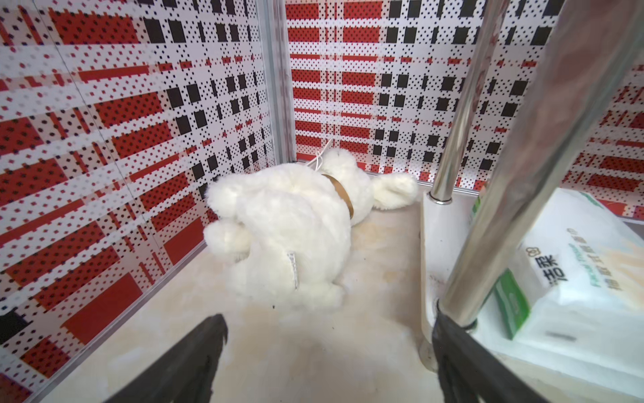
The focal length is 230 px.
### How far in front of the tool tip does the white plush toy at (289, 210) sit along the gripper's pointing direction, ignoring sideways offset?
111 mm.

### Q: lateral offset of the white plush toy at (289, 210) from the end effector's fingertips.
Left by 31 mm.

